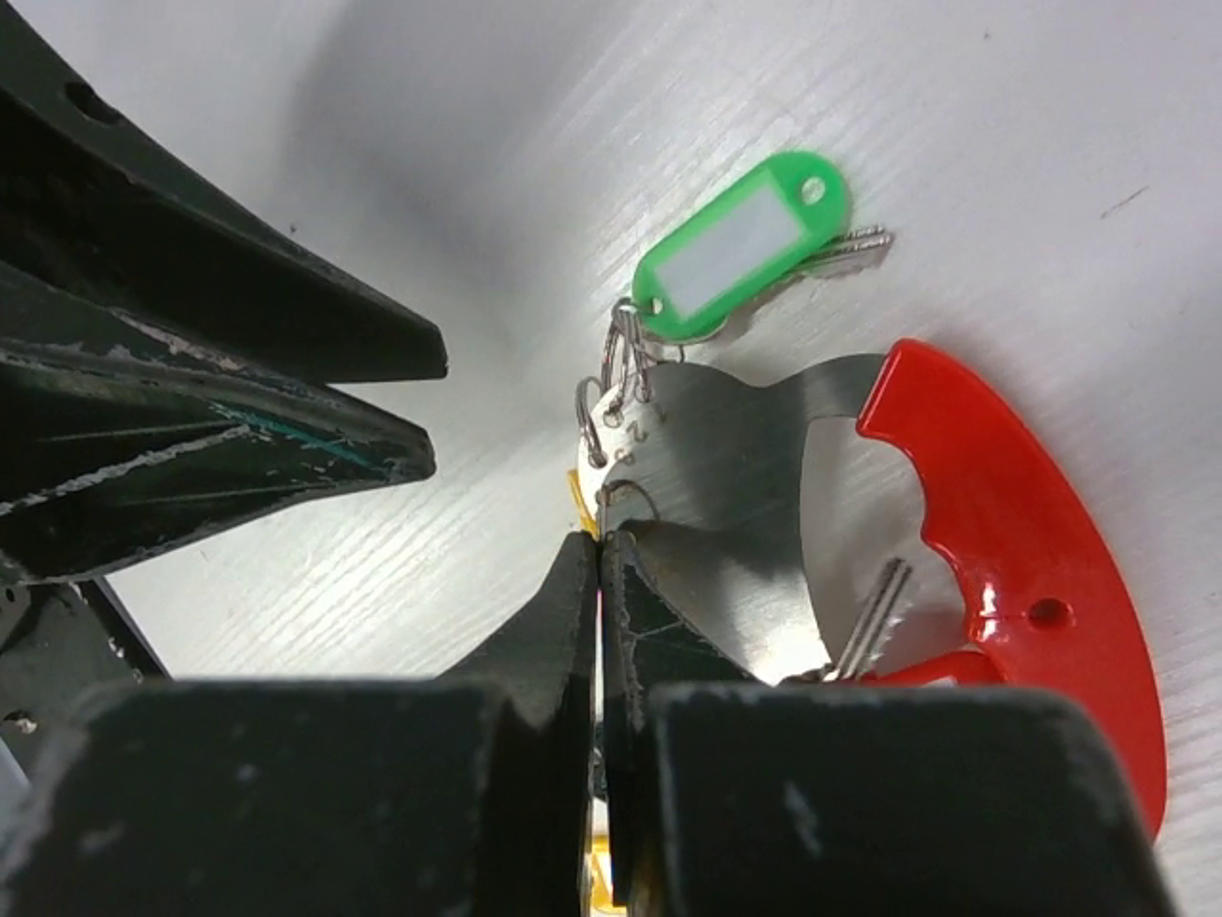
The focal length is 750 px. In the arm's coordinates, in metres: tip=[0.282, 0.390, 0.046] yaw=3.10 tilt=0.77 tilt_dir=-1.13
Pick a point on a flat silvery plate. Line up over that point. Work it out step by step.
Flat silvery plate: pixel (726, 459)
Where the gripper would land: (648, 511)
Gap right in the picture ≈ 0.017 m
Gap up in the picture ≈ 0.014 m
Picture right, in the arm's axes = (cos(yaw), sin(yaw)) = (cos(3.10), sin(3.10)) = (-0.999, 0.042)
Picture up, in the arm's axes = (-sin(yaw), cos(yaw)) = (-0.042, -0.999)
Move = gap right · picture right + gap up · picture up = 0.017 · (-0.999, 0.042) + 0.014 · (-0.042, -0.999) = (-0.018, -0.013) m
Target = tip + move = (0.282, 0.390) + (-0.018, -0.013) = (0.264, 0.377) m
Length of the move = √((-0.018)² + (-0.013)²) = 0.022 m
Lined up already (within 0.02 m)? 0.022 ≥ 0.02, so no
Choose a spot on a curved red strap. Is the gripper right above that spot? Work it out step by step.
Curved red strap: pixel (1012, 516)
Where the gripper would land: (648, 511)
Gap right in the picture ≈ 0.075 m
Gap up in the picture ≈ 0.008 m
Picture right, in the arm's axes = (cos(yaw), sin(yaw)) = (cos(3.10), sin(3.10)) = (-0.999, 0.042)
Picture up, in the arm's axes = (-sin(yaw), cos(yaw)) = (-0.042, -0.999)
Move = gap right · picture right + gap up · picture up = 0.075 · (-0.999, 0.042) + 0.008 · (-0.042, -0.999) = (-0.075, -0.005) m
Target = tip + move = (0.282, 0.390) + (-0.075, -0.005) = (0.207, 0.385) m
Length of the move = √((-0.075)² + (-0.005)²) = 0.075 m
Lined up (within 0.02 m)? 0.075 ≥ 0.02, so no
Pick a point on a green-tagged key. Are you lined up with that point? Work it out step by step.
Green-tagged key: pixel (741, 245)
Where the gripper would land: (648, 511)
Gap right in the picture ≈ 0.020 m
Gap up in the picture ≈ 0.059 m
Picture right, in the arm's axes = (cos(yaw), sin(yaw)) = (cos(3.10), sin(3.10)) = (-0.999, 0.042)
Picture up, in the arm's axes = (-sin(yaw), cos(yaw)) = (-0.042, -0.999)
Move = gap right · picture right + gap up · picture up = 0.020 · (-0.999, 0.042) + 0.059 · (-0.042, -0.999) = (-0.022, -0.058) m
Target = tip + move = (0.282, 0.390) + (-0.022, -0.058) = (0.260, 0.332) m
Length of the move = √((-0.022)² + (-0.058)²) = 0.062 m
Lined up (within 0.02 m)? 0.062 ≥ 0.02, so no
